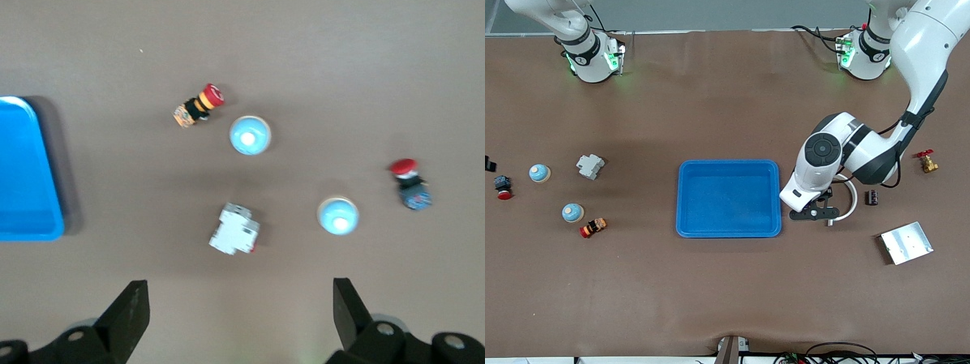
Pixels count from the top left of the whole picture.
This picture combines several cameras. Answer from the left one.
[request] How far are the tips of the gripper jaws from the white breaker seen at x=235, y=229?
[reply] Around 36.7 centimetres, I'd say.
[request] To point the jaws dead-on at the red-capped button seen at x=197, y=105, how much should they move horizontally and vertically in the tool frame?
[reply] The offset is 8.4 centimetres left and 12.2 centimetres up.
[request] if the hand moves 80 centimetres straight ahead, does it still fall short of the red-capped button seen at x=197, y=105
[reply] no
